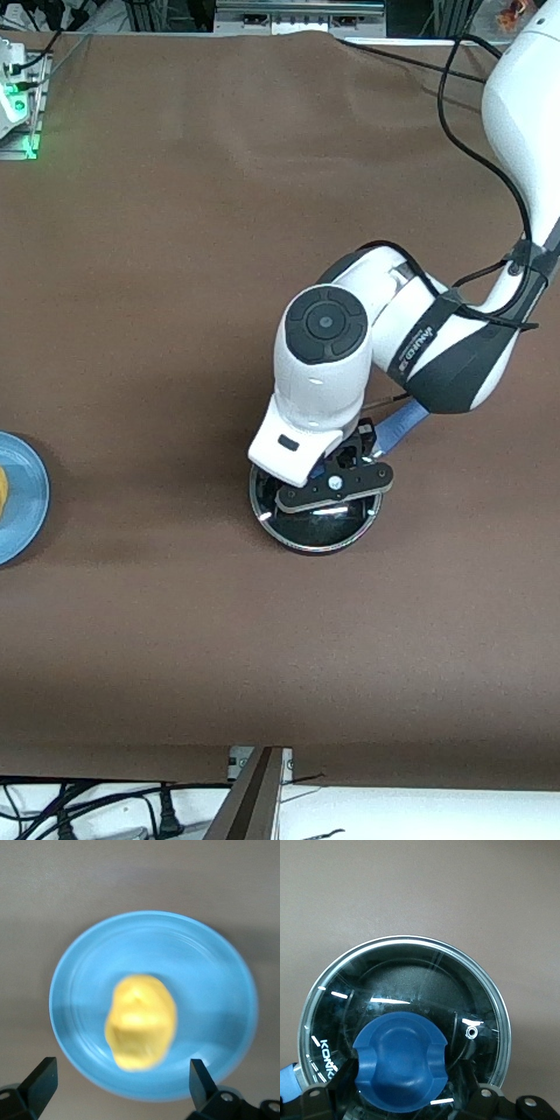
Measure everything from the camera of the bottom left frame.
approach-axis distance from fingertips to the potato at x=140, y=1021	2.7 centimetres.
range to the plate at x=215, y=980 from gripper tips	11.5 centimetres.
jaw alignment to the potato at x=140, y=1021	Right by 1.1 centimetres and up by 2.3 centimetres.
